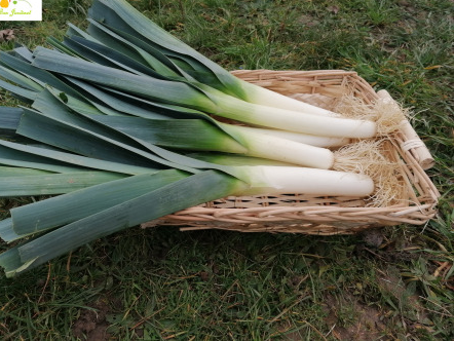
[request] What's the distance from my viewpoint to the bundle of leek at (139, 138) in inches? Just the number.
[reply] 28.0
